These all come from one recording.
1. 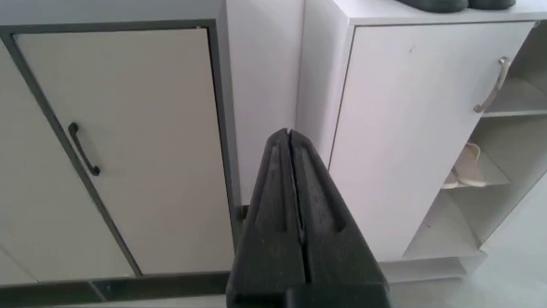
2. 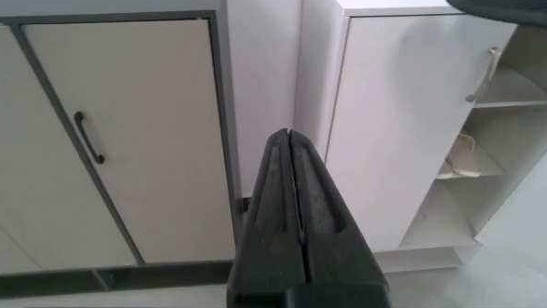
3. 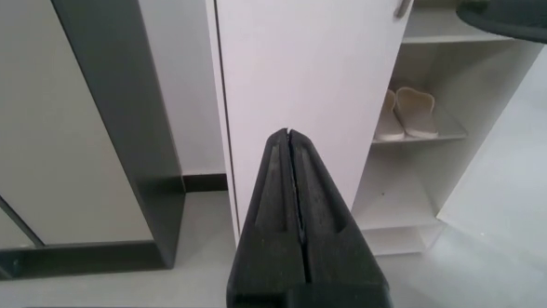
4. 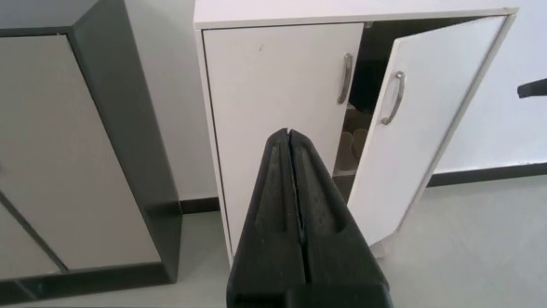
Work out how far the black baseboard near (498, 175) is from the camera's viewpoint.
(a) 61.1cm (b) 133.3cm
(b)
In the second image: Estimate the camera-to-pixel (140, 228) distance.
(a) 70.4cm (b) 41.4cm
(a)
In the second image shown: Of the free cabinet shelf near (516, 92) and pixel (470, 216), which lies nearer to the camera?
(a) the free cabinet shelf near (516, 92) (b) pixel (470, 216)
(a)
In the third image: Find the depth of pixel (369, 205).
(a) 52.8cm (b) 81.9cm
(b)
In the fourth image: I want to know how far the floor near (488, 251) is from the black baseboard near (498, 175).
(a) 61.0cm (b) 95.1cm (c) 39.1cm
(c)
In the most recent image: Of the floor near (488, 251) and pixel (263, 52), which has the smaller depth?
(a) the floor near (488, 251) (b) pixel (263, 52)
(b)
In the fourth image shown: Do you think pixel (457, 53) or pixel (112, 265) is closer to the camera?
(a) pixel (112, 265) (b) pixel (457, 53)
(b)
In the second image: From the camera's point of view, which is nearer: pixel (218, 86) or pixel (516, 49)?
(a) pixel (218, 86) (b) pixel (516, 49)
(a)
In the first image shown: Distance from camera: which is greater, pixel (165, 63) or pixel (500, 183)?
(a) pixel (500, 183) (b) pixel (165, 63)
(a)
